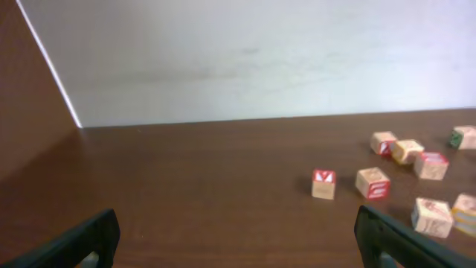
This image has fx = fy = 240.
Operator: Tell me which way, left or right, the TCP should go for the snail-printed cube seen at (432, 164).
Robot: Right!
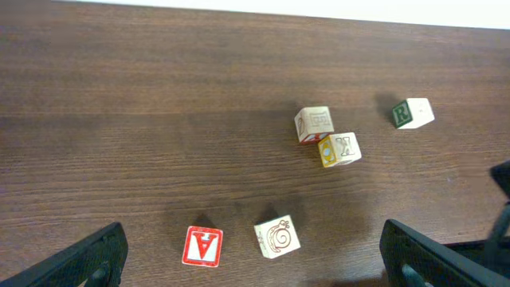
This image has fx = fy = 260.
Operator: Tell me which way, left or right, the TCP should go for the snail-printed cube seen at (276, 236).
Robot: Right!
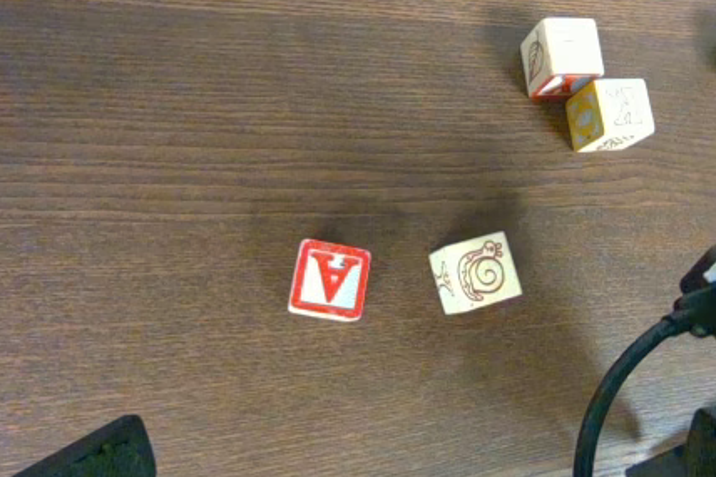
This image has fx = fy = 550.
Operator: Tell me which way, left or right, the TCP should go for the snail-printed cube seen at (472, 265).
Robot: Right!
